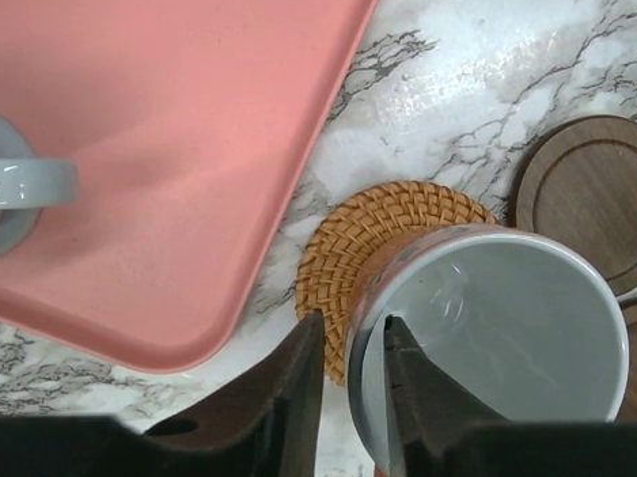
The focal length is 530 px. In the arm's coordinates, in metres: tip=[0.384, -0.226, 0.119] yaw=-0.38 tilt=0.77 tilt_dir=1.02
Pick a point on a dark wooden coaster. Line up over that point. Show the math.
Dark wooden coaster: pixel (598, 189)
Going straight down, the gripper lands at: (354, 327)
Gap right in the picture ≈ 0.129 m
Gap up in the picture ≈ 0.039 m
Picture right, in the arm's axes = (cos(yaw), sin(yaw)) = (cos(-0.38), sin(-0.38)) = (0.929, -0.371)
Picture up, in the arm's axes = (-sin(yaw), cos(yaw)) = (0.371, 0.929)
Move = gap right × picture right + gap up × picture up = 0.129 × (0.929, -0.371) + 0.039 × (0.371, 0.929) = (0.134, -0.012) m
New position = tip + move = (0.384, -0.226) + (0.134, -0.012) = (0.518, -0.238) m
Distance to move = √(0.134² + (-0.012)²) = 0.135 m
Lined up to begin with (within 0.02 m)? 0.135 ≥ 0.02, so no
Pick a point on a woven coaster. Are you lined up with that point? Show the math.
Woven coaster: pixel (383, 212)
Going straight down, the gripper lands at: (354, 327)
Gap right in the picture ≈ 0.025 m
Gap up in the picture ≈ 0.029 m
Picture right, in the arm's axes = (cos(yaw), sin(yaw)) = (cos(-0.38), sin(-0.38)) = (0.929, -0.371)
Picture up, in the arm's axes = (-sin(yaw), cos(yaw)) = (0.371, 0.929)
Move = gap right × picture right + gap up × picture up = 0.025 × (0.929, -0.371) + 0.029 × (0.371, 0.929) = (0.034, 0.018) m
New position = tip + move = (0.384, -0.226) + (0.034, 0.018) = (0.418, -0.208) m
Distance to move = √(0.034² + 0.018²) = 0.038 m
Lined up (within 0.02 m)? 0.038 ≥ 0.02, so no
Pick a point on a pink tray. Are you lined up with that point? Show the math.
Pink tray: pixel (173, 60)
Going straight down, the gripper lands at: (354, 327)
Gap right in the picture ≈ -0.064 m
Gap up in the picture ≈ 0.093 m
Picture right, in the arm's axes = (cos(yaw), sin(yaw)) = (cos(-0.38), sin(-0.38)) = (0.929, -0.371)
Picture up, in the arm's axes = (-sin(yaw), cos(yaw)) = (0.371, 0.929)
Move = gap right × picture right + gap up × picture up = -0.064 × (0.929, -0.371) + 0.093 × (0.371, 0.929) = (-0.025, 0.110) m
New position = tip + move = (0.384, -0.226) + (-0.025, 0.110) = (0.359, -0.116) m
Distance to move = √((-0.025)² + 0.110²) = 0.113 m
Lined up (within 0.02 m)? 0.113 ≥ 0.02, so no
